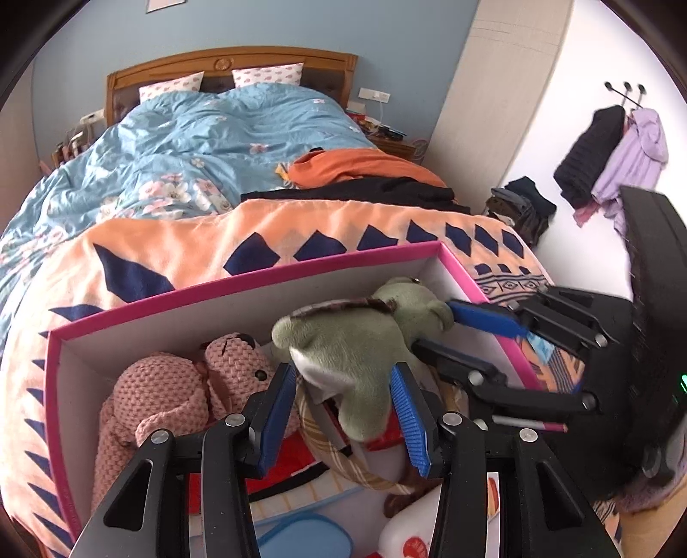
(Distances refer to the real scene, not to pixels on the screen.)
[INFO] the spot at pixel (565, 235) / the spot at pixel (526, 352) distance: 1.391 meters
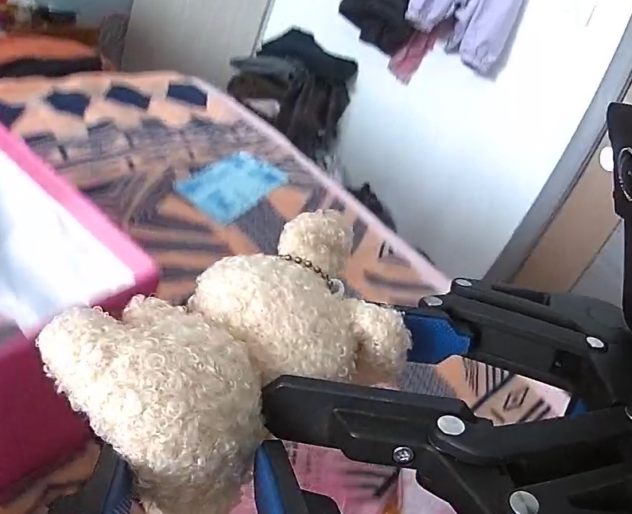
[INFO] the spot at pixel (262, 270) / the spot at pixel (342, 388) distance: 0.040 meters
